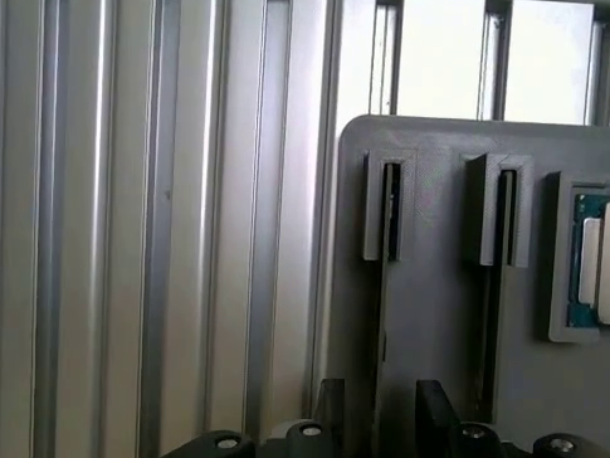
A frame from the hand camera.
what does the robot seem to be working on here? handling computer parts in a holder
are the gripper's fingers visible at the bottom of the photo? yes, the dark gripper fingers show along the bottom edge.
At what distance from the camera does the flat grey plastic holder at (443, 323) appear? ~0.173 meters
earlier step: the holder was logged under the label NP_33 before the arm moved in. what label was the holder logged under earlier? NP_33
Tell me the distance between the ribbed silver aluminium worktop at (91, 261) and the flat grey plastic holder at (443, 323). ~0.132 meters
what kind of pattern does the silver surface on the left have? long straight parallel grooves
